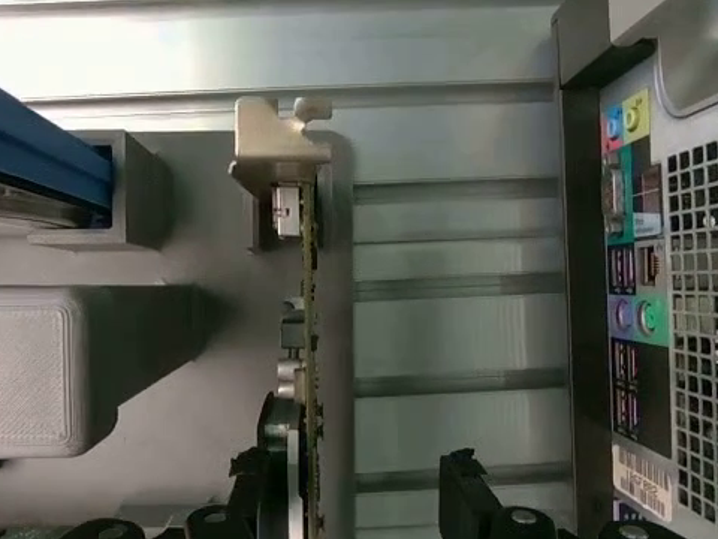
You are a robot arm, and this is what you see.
How far back from the lens is pixel x=109, y=412?
(A) 6.7 cm
(B) 16.3 cm
(C) 10.5 cm
(C)
Does pixel x=652, y=119 lie beyond 10 cm of the camera?
(A) Yes
(B) No
(A)
Pixel x=62, y=78 is how far from the camera?
(A) 44.5 cm
(B) 23.8 cm
(C) 12.8 cm
(D) 6.9 cm
(B)
What's the spatial distance between pixel x=652, y=119 and pixel x=521, y=253?
(A) 15.5 cm
(B) 7.2 cm
(C) 3.3 cm
(D) 33.3 cm
(B)
